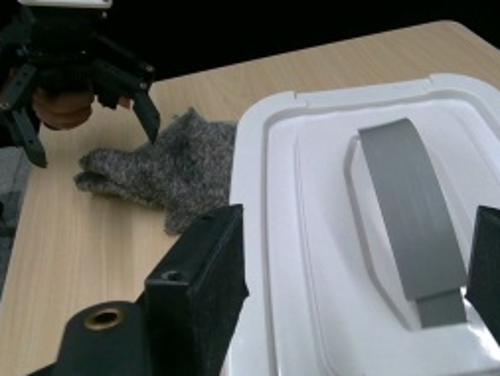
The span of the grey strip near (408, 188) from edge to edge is 0.9 inches.
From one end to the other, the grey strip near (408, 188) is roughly 3.4 inches.
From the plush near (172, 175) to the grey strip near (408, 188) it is 10.6 inches.
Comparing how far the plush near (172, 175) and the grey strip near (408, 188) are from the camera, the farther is the plush.
